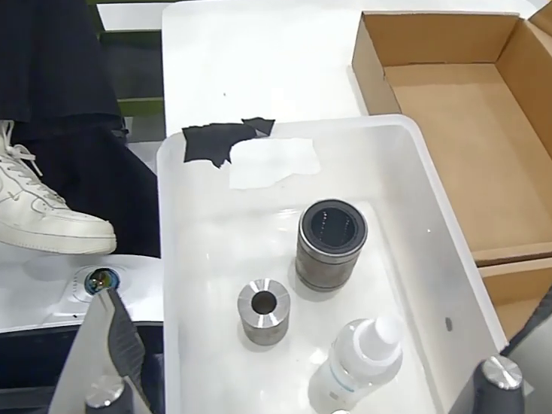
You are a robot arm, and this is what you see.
real length of the darker cylinder @ <333, 229>?
Answer: About 76 mm.
Check whether the width of the darker cylinder @ <333, 229> is under 90 mm.
Answer: Yes.
distance from camera to the smooth white plastic bottle @ <363, 359>?
Answer: About 183 mm.
